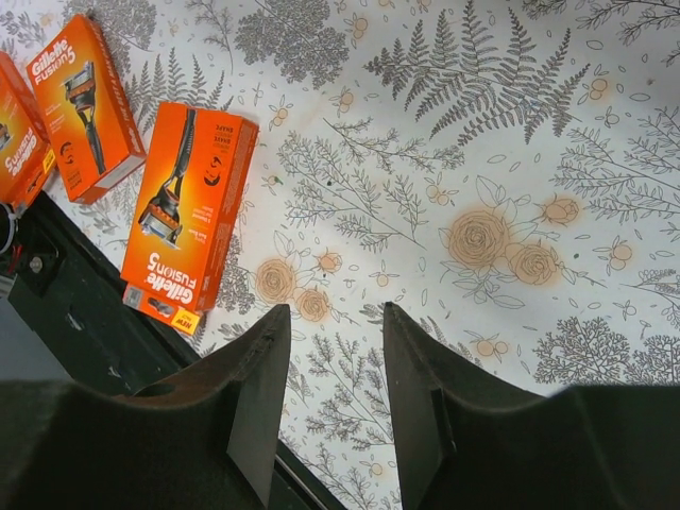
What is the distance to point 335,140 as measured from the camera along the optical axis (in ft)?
1.124

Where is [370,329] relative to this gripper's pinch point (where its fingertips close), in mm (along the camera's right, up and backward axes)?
(25, -36, -180)

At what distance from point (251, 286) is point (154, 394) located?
309 millimetres

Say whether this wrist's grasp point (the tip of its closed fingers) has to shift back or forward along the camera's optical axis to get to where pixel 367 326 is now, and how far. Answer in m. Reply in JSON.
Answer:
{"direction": "forward", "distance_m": 0.181}

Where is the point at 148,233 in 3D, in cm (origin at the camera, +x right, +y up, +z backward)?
(-18.2, 2.5, -39.3)

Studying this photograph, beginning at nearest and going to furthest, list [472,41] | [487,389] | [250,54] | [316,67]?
1. [487,389]
2. [472,41]
3. [316,67]
4. [250,54]

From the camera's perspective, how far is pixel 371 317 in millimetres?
329

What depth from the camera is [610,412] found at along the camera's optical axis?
1.26 inches

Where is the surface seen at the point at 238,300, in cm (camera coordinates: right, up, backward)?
(-9.3, -3.7, -38.0)

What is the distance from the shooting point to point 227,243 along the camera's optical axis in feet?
1.250

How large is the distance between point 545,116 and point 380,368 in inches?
8.50

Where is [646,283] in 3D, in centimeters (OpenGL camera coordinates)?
(19.1, -1.5, -25.7)

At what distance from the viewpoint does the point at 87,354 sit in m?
0.462

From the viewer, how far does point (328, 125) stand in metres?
0.345

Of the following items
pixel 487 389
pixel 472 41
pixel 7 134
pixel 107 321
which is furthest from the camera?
pixel 7 134

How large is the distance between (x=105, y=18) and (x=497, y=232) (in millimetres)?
472

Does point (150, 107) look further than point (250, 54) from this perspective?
Yes

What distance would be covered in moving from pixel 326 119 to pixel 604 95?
0.651ft

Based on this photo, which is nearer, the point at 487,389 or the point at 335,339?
the point at 487,389

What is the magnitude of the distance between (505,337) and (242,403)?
0.253m

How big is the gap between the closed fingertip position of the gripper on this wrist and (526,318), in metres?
0.188

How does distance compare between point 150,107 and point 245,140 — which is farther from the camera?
point 150,107

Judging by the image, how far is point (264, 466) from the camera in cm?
9.8

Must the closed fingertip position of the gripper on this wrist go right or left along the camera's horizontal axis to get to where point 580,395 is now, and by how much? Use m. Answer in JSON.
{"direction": "right", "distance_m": 0.021}

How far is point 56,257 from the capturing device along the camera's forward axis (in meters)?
0.478

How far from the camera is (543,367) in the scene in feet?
0.918

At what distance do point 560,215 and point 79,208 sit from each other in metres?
0.484
